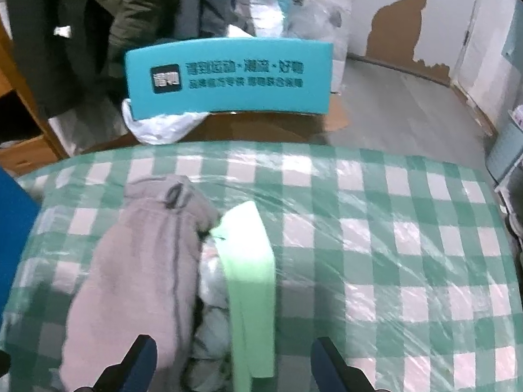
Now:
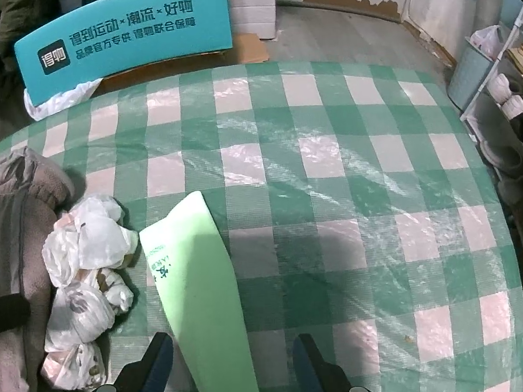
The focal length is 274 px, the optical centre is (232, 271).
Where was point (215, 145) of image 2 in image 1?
[336, 215]
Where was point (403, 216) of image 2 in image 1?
[453, 288]
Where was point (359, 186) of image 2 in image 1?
[429, 264]
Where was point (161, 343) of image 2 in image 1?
[331, 356]
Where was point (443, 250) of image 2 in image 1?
[476, 314]
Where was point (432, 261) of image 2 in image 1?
[468, 321]
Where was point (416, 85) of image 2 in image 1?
[473, 184]
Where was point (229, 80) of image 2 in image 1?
[347, 161]
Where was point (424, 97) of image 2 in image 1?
[477, 195]
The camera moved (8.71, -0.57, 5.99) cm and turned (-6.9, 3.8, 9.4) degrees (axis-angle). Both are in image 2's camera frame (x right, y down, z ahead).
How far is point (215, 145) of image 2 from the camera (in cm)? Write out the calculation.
Same point in image 1: (336, 215)
Lens distortion: too large to triangulate
Depth ~ 19.3 cm
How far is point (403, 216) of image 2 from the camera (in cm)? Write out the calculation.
Same point in image 1: (453, 288)
Lens distortion: too large to triangulate
Depth ~ 16.4 cm
